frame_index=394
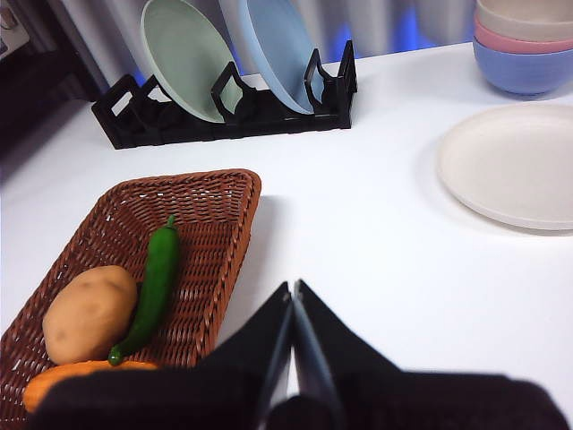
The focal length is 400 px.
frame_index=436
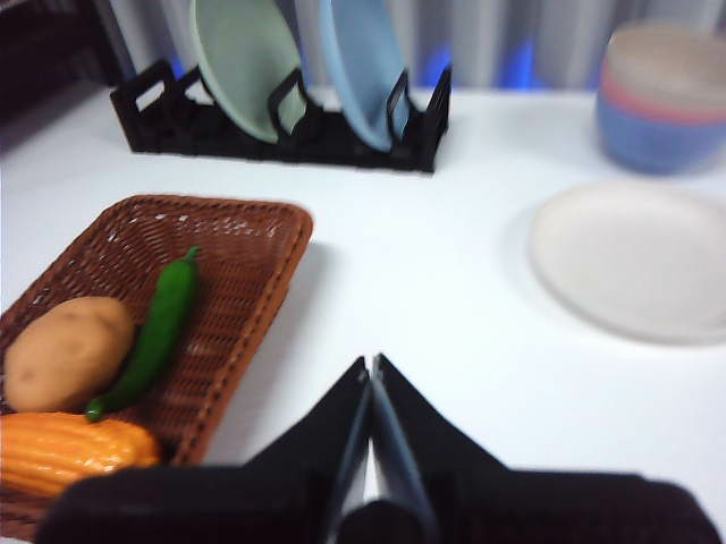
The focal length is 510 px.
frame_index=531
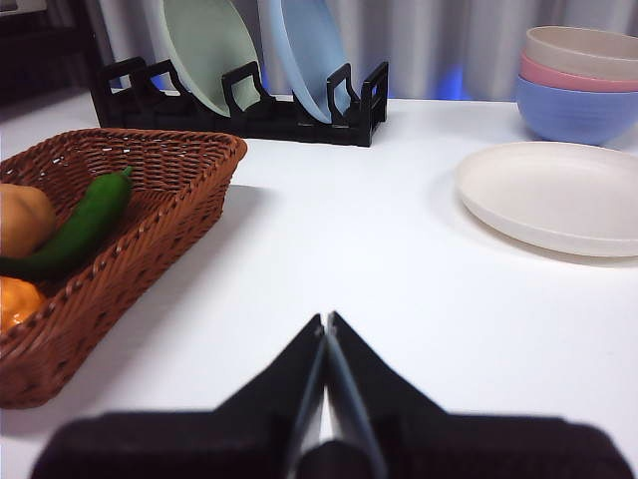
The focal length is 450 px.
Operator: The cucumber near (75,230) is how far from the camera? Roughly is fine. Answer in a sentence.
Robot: It's roughly 13 inches from the lens.
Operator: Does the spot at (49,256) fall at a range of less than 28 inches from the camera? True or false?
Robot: true
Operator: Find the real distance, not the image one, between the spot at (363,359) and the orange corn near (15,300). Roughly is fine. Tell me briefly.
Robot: Roughly 9 inches in a straight line.
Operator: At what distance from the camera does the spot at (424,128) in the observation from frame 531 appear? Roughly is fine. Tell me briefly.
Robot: 24 inches, roughly.
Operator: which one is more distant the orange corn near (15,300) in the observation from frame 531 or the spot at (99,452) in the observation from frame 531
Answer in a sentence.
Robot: The orange corn near (15,300) in the observation from frame 531 is the farther one.
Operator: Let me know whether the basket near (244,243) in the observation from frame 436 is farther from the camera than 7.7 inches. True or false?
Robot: true
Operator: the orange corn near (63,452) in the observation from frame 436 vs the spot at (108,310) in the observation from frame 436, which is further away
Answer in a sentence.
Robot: The spot at (108,310) in the observation from frame 436 is more distant.
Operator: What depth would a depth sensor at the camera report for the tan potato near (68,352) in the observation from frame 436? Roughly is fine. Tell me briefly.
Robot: Roughly 13 inches.
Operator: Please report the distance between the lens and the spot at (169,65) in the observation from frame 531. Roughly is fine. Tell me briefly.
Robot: 27 inches, roughly.
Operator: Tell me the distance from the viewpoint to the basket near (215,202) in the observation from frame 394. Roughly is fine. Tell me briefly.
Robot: Looks like 18 inches.
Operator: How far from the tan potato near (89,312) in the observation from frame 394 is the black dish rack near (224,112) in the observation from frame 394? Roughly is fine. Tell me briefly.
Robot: Roughly 14 inches in a straight line.
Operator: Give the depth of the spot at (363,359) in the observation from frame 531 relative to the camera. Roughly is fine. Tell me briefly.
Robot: 4 inches.
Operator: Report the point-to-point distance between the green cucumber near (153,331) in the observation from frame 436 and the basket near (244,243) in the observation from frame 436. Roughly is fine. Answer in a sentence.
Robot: My estimate is 5 inches.
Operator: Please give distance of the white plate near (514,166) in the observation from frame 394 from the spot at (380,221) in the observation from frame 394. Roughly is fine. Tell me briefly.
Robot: roughly 6 inches
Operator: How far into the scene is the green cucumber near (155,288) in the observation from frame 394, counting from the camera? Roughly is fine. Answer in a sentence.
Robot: That's 15 inches.
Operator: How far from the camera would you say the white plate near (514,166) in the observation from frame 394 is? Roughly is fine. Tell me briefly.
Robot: About 17 inches.
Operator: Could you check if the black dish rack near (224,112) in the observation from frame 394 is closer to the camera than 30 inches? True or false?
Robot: true
